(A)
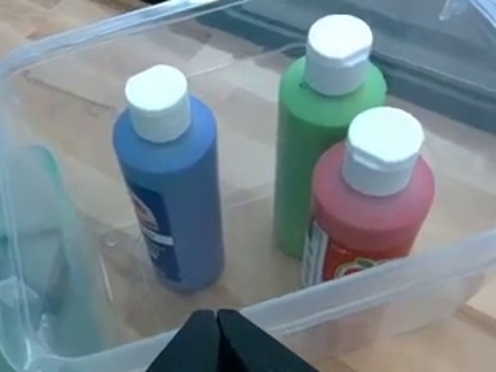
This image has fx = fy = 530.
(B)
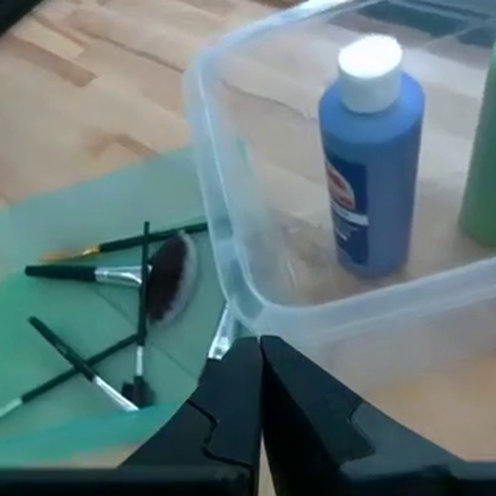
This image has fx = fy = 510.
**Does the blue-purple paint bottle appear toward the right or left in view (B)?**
right

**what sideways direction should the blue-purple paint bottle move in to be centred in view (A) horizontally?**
right

